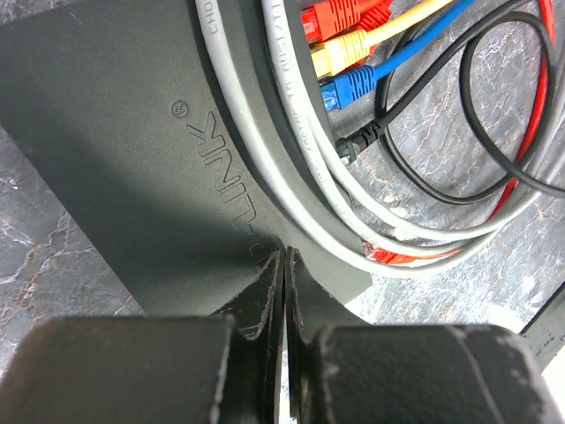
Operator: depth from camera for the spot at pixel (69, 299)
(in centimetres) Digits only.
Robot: 13.9
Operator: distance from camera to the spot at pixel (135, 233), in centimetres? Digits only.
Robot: 12.3
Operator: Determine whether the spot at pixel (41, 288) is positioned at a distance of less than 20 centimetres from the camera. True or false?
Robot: true
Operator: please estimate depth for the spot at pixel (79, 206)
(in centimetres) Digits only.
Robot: 11.1
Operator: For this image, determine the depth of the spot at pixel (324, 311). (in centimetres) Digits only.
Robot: 8.4
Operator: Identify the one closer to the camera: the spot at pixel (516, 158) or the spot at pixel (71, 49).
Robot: spot at pixel (71, 49)
